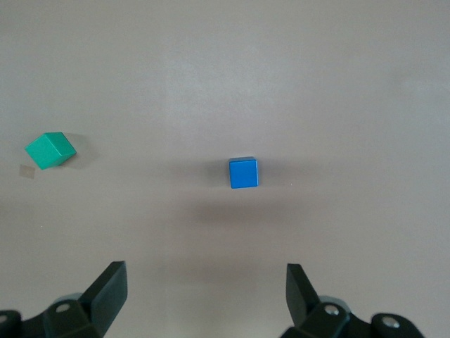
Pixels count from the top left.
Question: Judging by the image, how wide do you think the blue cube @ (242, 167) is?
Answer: 50 mm

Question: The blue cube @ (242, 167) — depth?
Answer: 488 mm

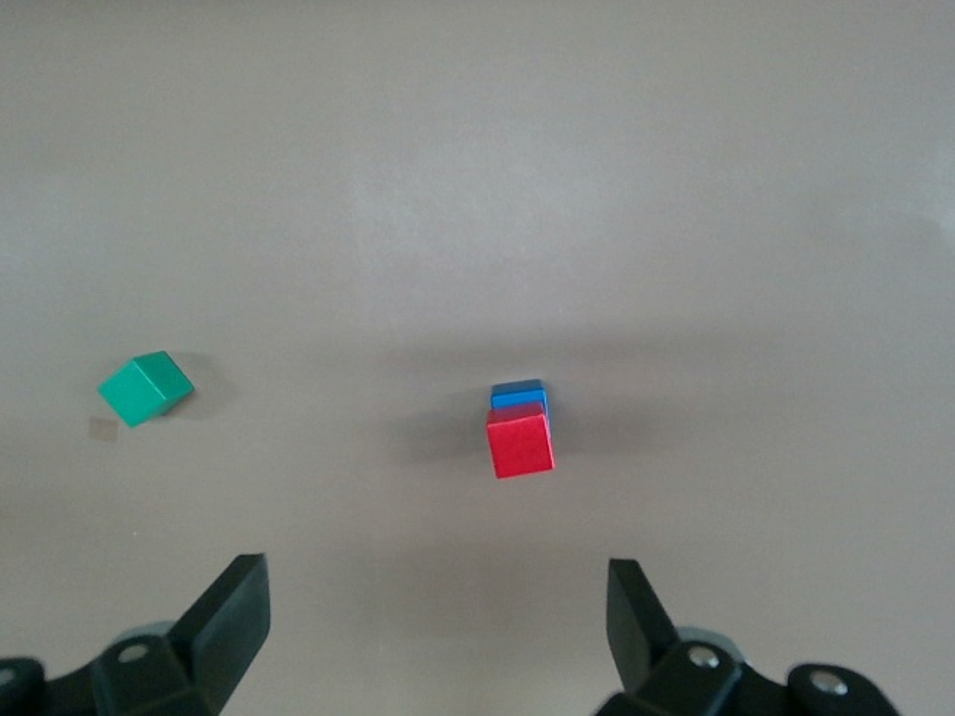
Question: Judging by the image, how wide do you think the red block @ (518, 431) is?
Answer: 49 mm

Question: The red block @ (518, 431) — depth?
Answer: 474 mm

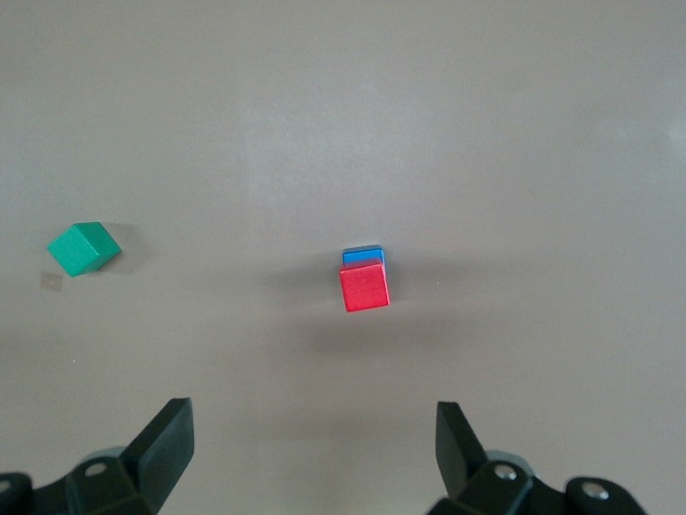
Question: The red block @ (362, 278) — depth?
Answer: 459 mm

